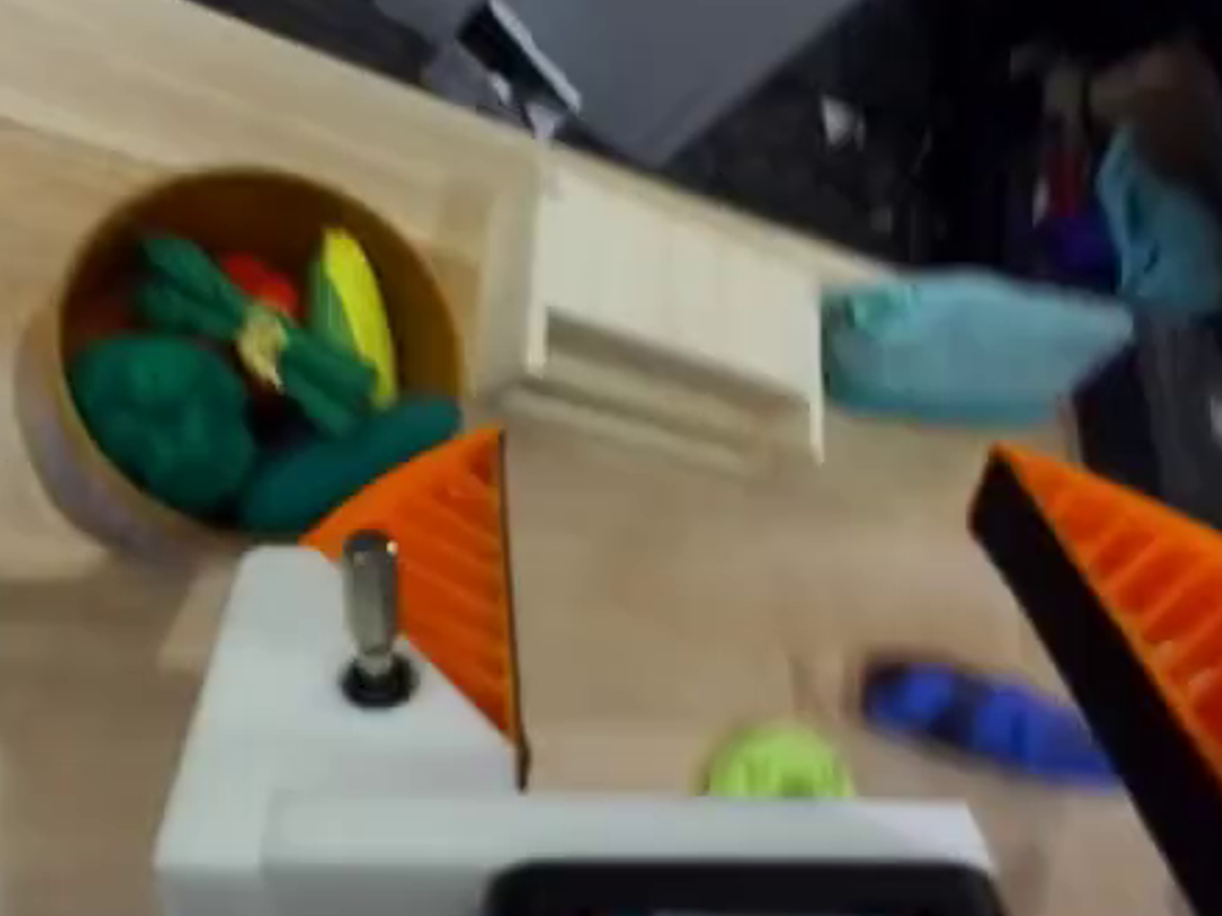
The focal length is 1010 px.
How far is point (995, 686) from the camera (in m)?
0.576
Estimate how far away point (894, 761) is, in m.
0.569
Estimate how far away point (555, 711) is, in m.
0.466
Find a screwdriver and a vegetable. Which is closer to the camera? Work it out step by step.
Screwdriver: pixel (989, 722), depth ≈ 56.2 cm
Vegetable: pixel (165, 413), depth ≈ 31.6 cm
Compare the depths: 31.6 < 56.2
Closer: vegetable
